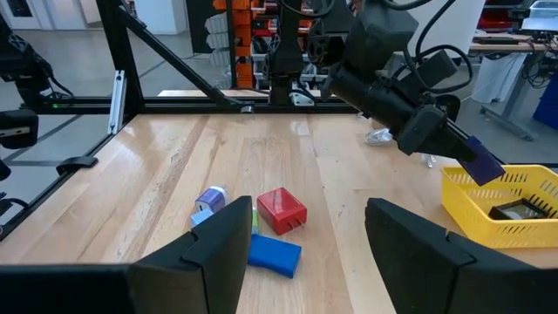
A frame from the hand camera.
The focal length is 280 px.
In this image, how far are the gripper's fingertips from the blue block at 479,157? About 34.4 centimetres.
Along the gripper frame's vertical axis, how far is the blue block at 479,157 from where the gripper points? Down: 6.8 centimetres.
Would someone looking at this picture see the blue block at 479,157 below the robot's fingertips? No.
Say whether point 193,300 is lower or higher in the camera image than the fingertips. Lower.
